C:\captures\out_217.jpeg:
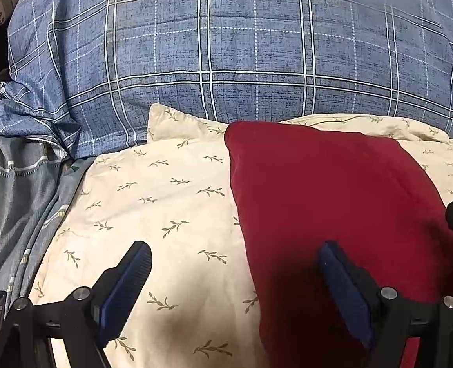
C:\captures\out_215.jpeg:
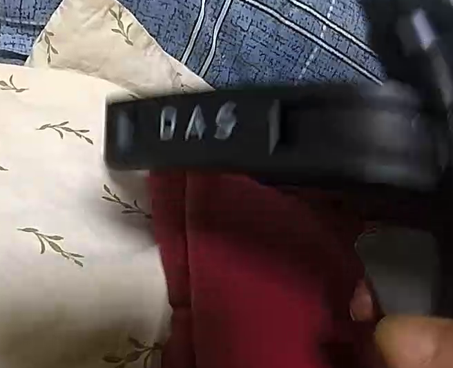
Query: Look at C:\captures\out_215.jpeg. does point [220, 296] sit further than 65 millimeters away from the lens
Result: Yep.
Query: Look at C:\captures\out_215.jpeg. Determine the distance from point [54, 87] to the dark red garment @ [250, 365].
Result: 171 millimeters.
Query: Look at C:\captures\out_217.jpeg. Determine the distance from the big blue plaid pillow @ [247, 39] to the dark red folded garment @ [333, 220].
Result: 284 millimeters.
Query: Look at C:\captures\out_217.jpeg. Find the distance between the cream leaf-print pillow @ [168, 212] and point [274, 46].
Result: 267 millimeters.
